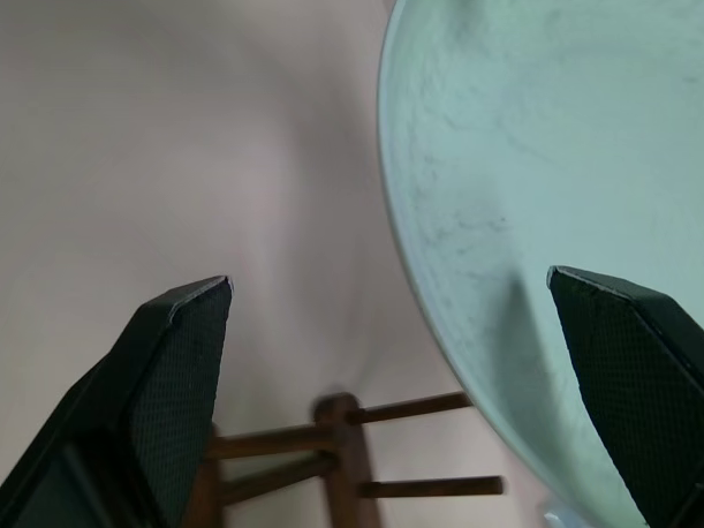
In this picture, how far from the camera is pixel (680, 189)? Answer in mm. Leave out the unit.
143
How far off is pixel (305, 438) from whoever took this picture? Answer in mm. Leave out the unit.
154
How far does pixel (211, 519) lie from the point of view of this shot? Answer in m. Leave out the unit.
0.174
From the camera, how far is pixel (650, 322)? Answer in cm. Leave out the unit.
7.1
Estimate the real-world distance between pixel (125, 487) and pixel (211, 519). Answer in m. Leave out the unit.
0.135
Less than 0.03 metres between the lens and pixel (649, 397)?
No
